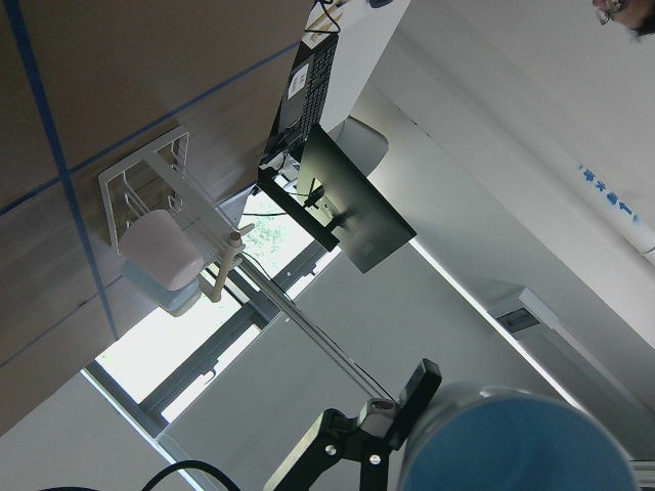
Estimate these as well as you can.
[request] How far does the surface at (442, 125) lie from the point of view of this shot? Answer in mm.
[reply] Close to 2328 mm.
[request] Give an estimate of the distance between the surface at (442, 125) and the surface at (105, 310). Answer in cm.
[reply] Roughly 184.5 cm in a straight line.
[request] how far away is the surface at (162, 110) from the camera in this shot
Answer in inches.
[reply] Roughly 22.7 in.
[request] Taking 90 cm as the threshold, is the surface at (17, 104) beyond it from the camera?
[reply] no
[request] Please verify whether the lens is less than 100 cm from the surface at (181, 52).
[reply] yes
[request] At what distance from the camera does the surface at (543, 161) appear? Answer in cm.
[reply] I'd say 235.8 cm.
